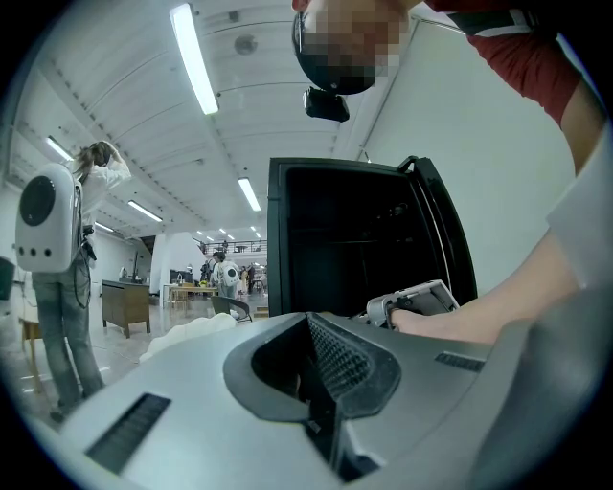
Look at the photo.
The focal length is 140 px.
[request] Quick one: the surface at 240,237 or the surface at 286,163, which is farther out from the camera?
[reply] the surface at 240,237
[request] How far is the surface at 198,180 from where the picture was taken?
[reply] 302.9cm
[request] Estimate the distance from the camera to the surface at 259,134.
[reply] 214.6cm
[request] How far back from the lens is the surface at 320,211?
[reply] 47.9cm
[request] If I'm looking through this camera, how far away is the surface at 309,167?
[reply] 32.6cm
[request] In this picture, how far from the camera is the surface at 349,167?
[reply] 33.9cm
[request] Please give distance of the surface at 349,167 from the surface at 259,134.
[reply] 265.1cm
